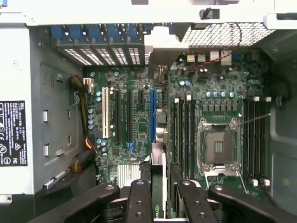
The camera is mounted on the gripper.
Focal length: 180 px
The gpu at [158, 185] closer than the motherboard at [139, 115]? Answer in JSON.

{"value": true}

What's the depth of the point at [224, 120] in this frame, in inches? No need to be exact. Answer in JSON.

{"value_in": 13}

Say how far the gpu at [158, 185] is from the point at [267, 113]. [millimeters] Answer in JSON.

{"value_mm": 281}

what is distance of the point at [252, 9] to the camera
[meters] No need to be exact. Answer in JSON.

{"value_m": 0.17}

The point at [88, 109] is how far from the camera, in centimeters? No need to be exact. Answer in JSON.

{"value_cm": 32}

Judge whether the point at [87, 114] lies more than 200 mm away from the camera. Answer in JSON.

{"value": true}

